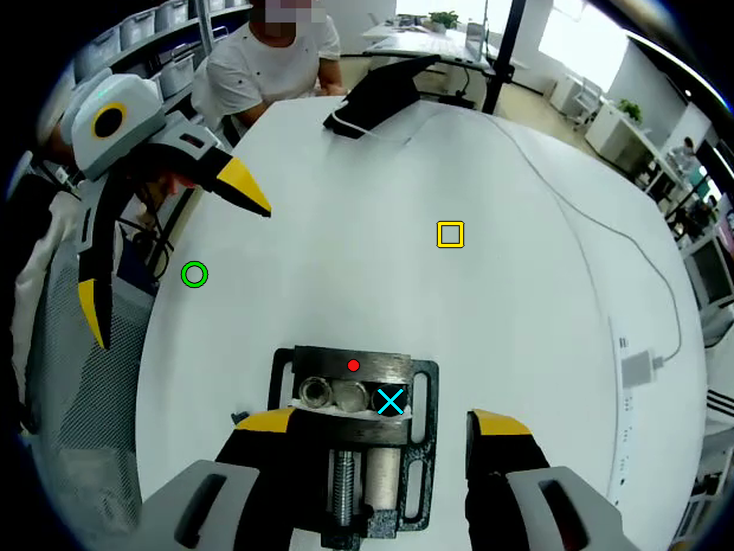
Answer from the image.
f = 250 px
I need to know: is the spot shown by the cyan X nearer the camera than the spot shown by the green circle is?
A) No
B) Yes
B)
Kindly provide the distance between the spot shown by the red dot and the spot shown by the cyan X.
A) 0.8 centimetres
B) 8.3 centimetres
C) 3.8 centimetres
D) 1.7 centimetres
C)
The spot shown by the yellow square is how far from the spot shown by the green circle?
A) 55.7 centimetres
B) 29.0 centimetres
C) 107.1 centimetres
B)
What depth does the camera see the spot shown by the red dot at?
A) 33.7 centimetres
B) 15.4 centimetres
B)
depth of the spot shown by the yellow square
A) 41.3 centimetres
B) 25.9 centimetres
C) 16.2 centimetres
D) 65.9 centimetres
B)
